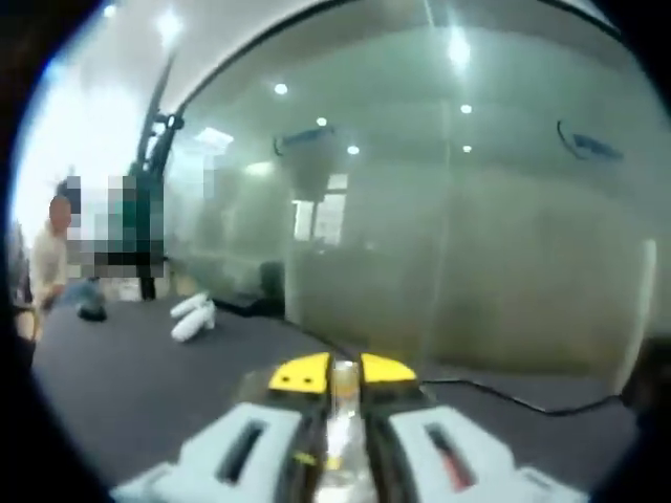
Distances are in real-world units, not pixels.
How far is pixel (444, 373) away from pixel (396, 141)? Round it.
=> Just about 50cm.
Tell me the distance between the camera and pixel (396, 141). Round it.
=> Close to 45cm.
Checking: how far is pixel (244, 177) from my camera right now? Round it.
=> Maybe 73cm.
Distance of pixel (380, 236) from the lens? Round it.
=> Somewhere near 48cm.
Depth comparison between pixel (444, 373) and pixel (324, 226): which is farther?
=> Looks like pixel (324, 226).
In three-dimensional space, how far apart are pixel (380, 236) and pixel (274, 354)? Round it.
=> My estimate is 33cm.
